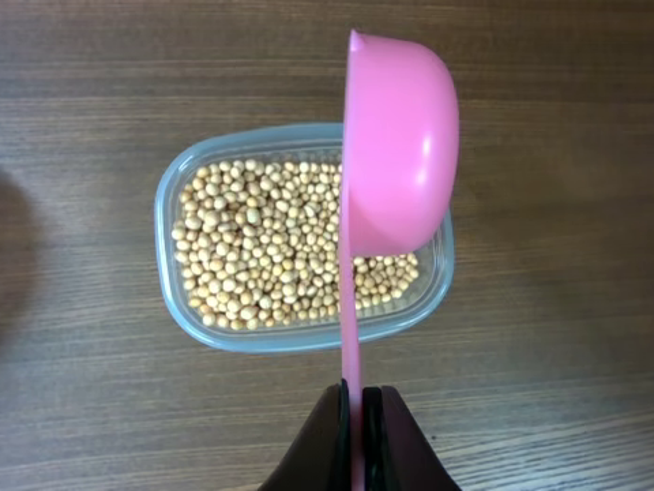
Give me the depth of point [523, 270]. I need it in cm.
32.4 centimeters, roughly.
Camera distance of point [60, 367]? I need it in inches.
Point [60, 367] sits about 11.6 inches away.
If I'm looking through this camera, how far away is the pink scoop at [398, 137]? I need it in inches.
4.2 inches from the camera.
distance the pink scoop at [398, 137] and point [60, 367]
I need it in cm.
~28.6 centimeters
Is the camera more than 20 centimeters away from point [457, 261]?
Yes.
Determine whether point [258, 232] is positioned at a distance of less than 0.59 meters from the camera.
Yes.
